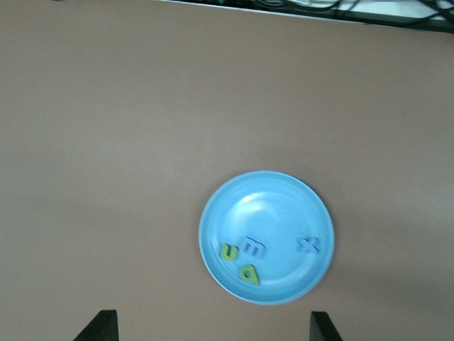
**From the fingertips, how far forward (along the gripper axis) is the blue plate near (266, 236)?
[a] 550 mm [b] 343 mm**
[b]

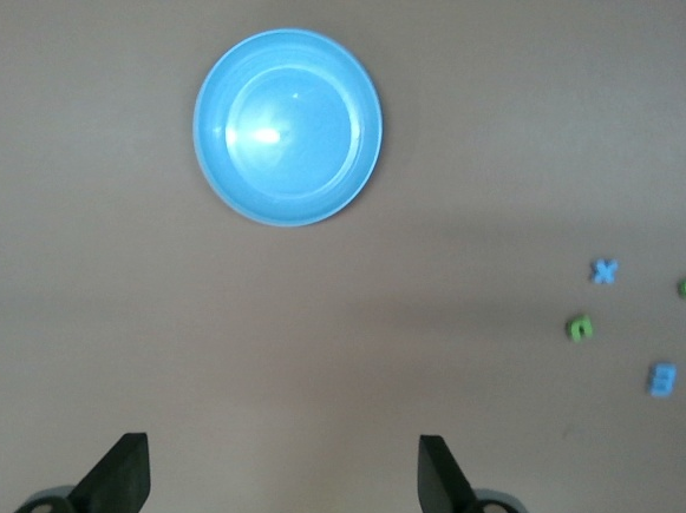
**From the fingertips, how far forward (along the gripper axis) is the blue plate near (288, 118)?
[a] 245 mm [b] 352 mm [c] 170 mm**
[b]

